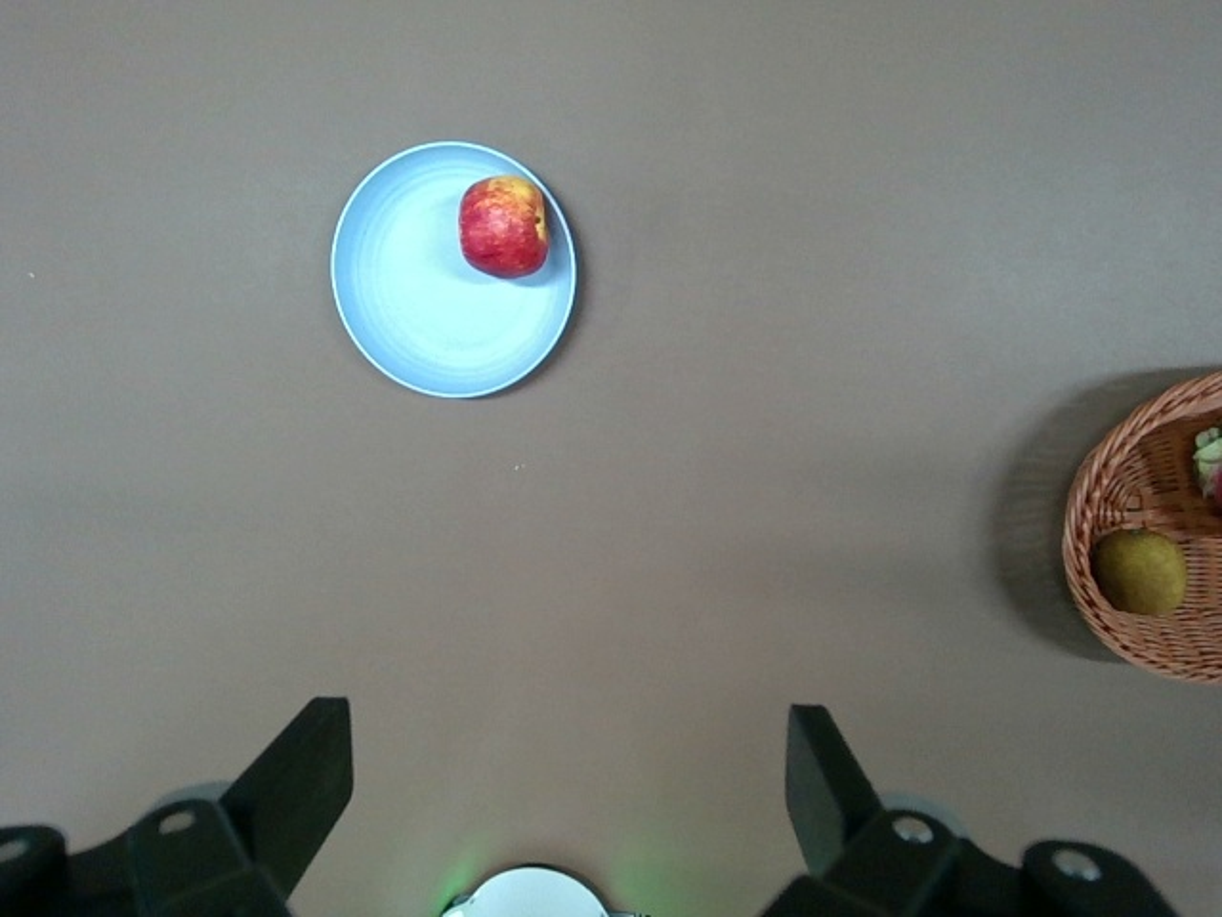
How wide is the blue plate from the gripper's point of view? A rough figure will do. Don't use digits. twenty centimetres
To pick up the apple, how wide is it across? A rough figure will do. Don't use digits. six centimetres
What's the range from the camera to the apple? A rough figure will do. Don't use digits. fifty-four centimetres
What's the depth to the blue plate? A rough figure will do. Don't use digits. sixty-two centimetres
